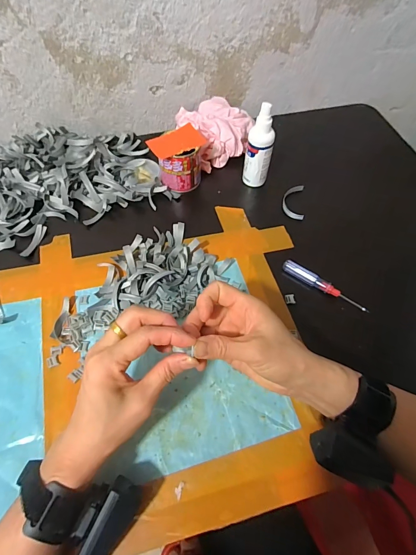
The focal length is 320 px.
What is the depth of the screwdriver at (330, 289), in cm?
43.7
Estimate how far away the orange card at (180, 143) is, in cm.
48.7
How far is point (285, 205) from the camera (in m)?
0.518
